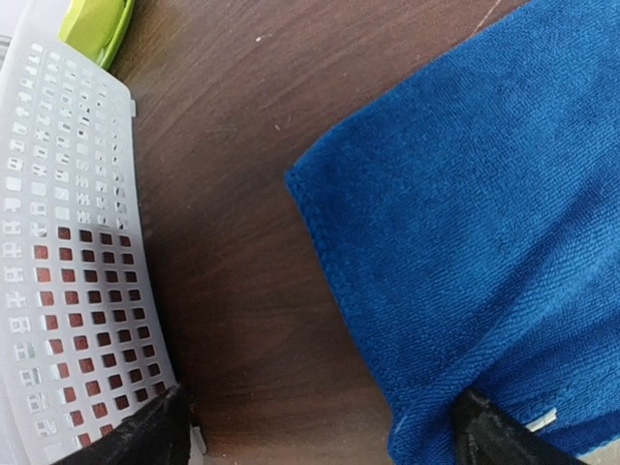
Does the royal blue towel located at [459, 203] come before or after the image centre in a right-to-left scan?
before
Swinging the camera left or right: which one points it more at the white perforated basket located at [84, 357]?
left
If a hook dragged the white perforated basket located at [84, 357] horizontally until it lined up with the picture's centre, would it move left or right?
right
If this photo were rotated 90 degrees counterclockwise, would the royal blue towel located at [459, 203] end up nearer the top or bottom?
top
